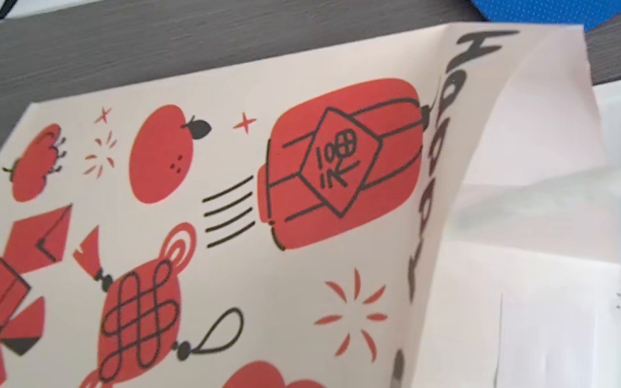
the paper bag at column 203, row 237 observed depth - 19 centimetres
the spot at column 123, row 258 camera depth - 20 centimetres
measured depth of the spot at column 105, row 245 - 21 centimetres
depth order the spot at column 617, row 33 vs the spot at column 150, row 169 - farther - the spot at column 617, row 33
